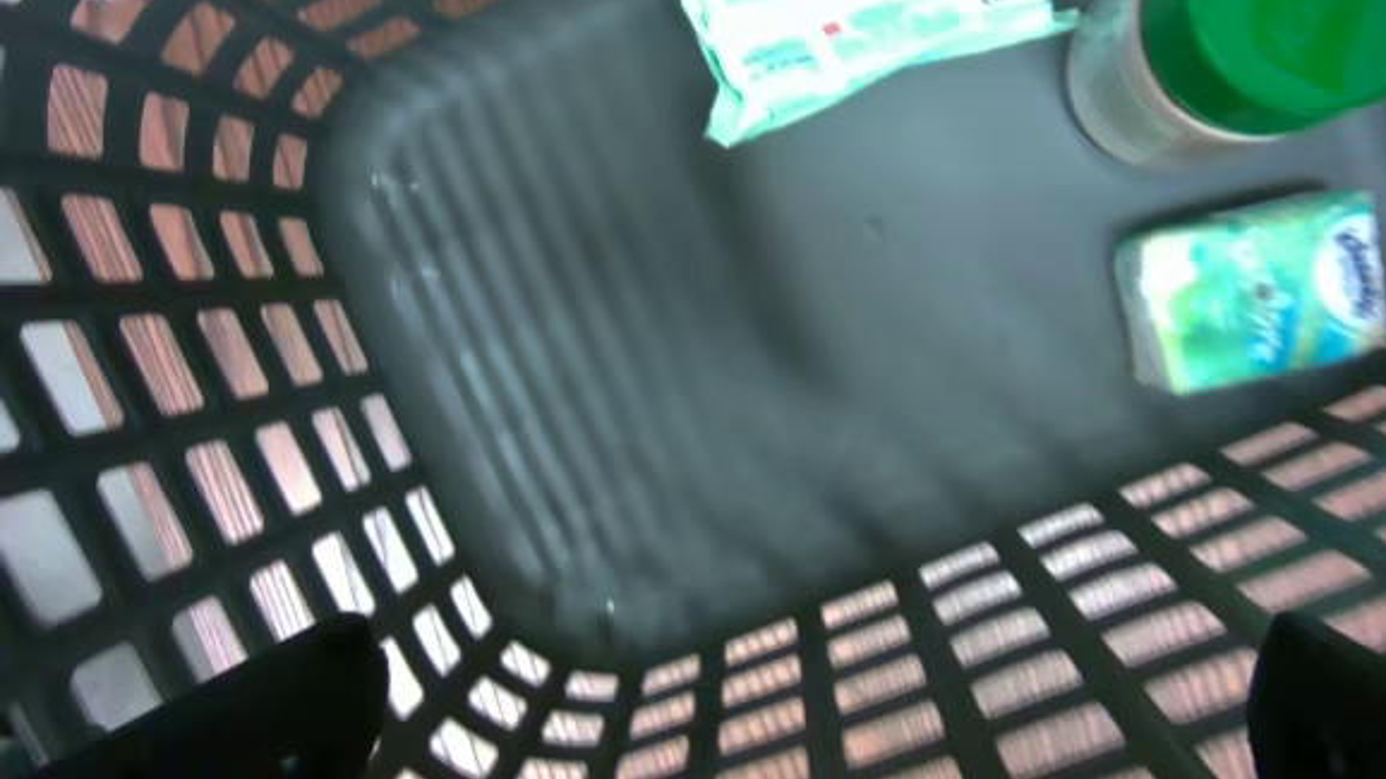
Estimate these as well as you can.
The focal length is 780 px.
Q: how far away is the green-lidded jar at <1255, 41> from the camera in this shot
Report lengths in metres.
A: ~0.185 metres
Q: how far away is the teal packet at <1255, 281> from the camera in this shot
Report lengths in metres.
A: ~0.245 metres
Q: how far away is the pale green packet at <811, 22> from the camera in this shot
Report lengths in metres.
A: ~0.240 metres
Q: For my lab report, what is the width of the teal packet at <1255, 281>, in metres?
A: ~0.054 metres
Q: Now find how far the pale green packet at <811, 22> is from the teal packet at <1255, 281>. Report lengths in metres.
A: ~0.162 metres
